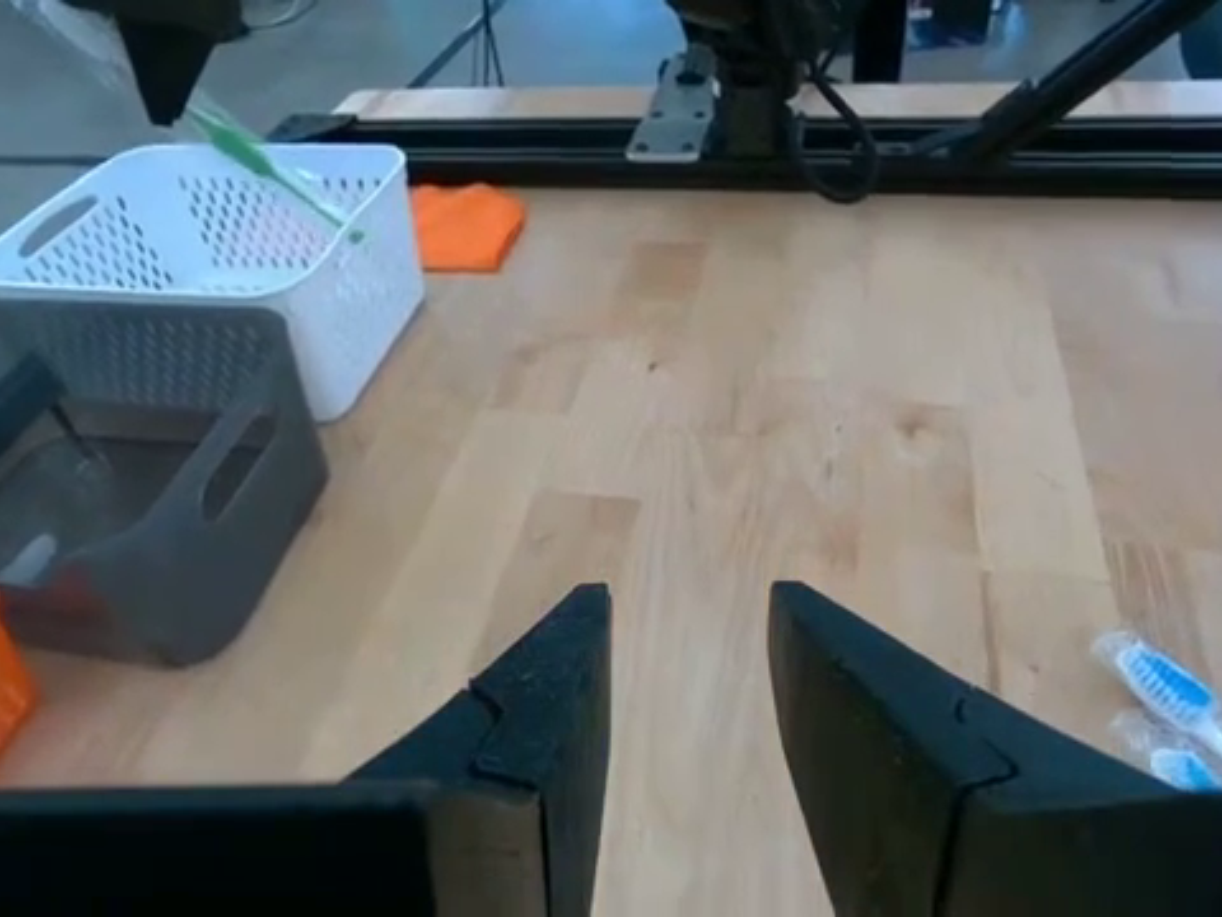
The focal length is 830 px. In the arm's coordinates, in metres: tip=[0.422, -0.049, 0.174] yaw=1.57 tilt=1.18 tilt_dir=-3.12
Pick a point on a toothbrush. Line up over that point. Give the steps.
Toothbrush: at (1157, 678)
Where the gripper would land: below the image
Offset right in the image ≈ 0.156 m
Offset up in the image ≈ 0.080 m
Image right, in the arm's axes = (cos(yaw), sin(yaw)) = (cos(1.57), sin(1.57)) = (0.001, 1.000)
Image up, in the arm's axes = (-sin(yaw), cos(yaw)) = (-1.000, 0.001)
Move = offset right · image right + offset up · image up = 0.156 · (0.001, 1.000) + 0.080 · (-1.000, 0.001) = (-0.080, 0.156) m
New position = tip + move = (0.422, -0.049) + (-0.080, 0.156) = (0.342, 0.107) m
Distance to move = √((-0.080)² + 0.156²) = 0.175 m
Lined up already (within 0.02 m)? 0.175 ≥ 0.02, so no
